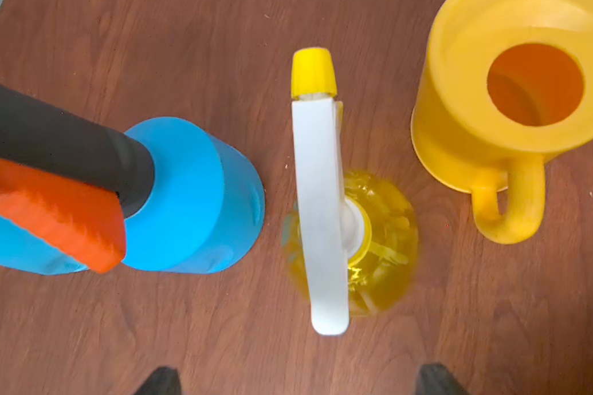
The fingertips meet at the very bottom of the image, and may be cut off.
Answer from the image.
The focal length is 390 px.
Question: Along the approach vector, what's the offset from the TCP to the yellow plastic watering can, in millimeters?
Answer: ~137 mm

Question: lateral/vertical alignment correction for the yellow plastic watering can
[millimeters]
Answer: 117 mm to the right; 44 mm up

